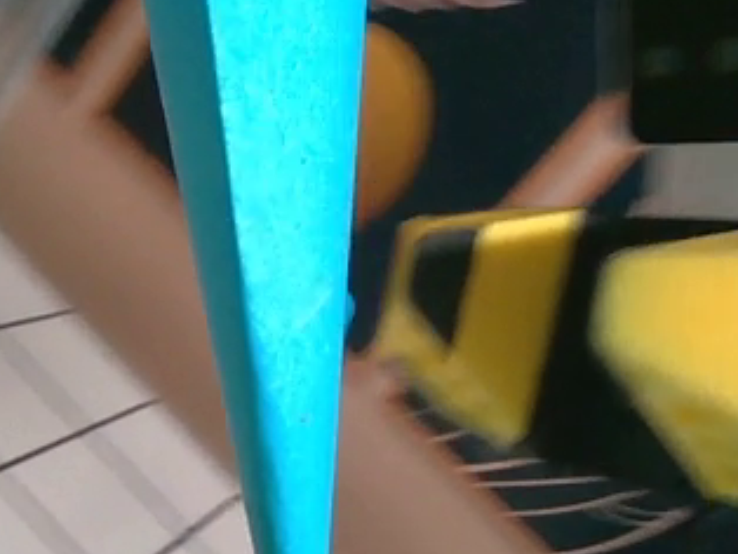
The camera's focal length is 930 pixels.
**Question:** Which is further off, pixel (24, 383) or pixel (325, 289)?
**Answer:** Pixel (24, 383).

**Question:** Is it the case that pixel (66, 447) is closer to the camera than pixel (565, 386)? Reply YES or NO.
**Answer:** NO.

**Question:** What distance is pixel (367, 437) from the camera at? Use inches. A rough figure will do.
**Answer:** 30 in.

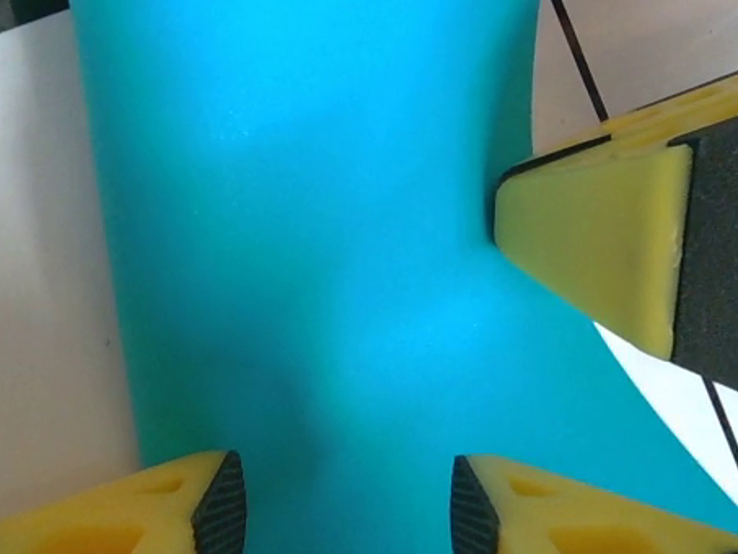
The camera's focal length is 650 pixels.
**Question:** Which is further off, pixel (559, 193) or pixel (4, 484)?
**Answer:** Pixel (559, 193).

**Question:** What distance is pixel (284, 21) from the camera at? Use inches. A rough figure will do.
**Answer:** 4 in.

